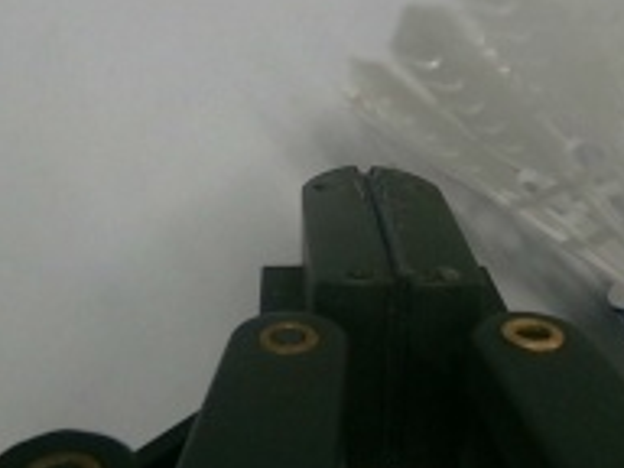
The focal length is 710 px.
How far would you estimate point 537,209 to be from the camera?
4.60 inches

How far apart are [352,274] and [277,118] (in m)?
0.063

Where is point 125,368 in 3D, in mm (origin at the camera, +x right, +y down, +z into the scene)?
(-33, 24, 125)

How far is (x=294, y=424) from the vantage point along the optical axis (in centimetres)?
6.3

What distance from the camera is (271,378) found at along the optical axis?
0.069 meters

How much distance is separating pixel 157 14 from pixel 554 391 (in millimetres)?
113

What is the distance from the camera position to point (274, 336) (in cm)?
7.8

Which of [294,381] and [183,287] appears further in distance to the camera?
[183,287]

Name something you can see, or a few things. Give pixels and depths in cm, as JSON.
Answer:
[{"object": "white feather shuttlecock", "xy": [619, 160], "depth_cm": 11.0}]

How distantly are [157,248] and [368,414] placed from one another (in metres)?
0.062

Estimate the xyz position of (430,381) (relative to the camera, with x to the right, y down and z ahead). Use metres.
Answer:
(0.014, 0.017, 0.083)

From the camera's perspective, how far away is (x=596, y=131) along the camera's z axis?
114 millimetres

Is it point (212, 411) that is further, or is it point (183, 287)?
point (183, 287)

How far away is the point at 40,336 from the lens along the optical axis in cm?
12.7

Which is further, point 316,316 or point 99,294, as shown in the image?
point 99,294

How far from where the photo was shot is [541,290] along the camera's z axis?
0.117 m

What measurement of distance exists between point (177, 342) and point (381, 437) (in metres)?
0.054

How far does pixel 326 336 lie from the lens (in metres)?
0.076
